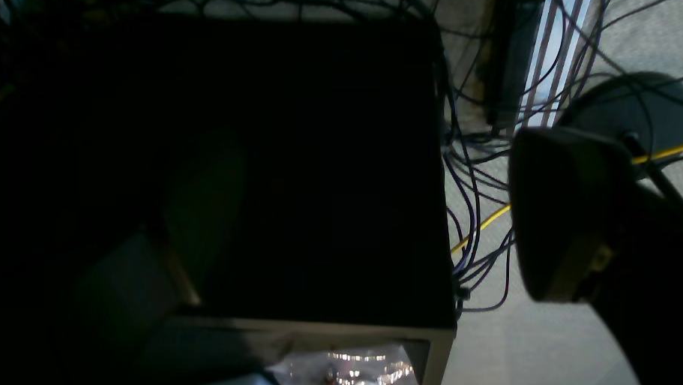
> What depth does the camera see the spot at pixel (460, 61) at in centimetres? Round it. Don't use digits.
sixty-four centimetres
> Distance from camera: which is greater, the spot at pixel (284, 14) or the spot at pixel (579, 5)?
the spot at pixel (284, 14)
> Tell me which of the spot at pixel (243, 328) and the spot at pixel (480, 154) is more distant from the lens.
the spot at pixel (480, 154)
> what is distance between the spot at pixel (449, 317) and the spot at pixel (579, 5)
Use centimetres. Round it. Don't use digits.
fifty-three centimetres
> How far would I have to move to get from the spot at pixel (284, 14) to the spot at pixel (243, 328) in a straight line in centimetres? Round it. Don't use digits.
fifty-two centimetres
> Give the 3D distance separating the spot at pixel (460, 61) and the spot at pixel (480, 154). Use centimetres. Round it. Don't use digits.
eighteen centimetres
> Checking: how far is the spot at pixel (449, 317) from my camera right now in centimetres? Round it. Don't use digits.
twenty-seven centimetres
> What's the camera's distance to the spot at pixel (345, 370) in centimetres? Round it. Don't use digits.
thirty centimetres
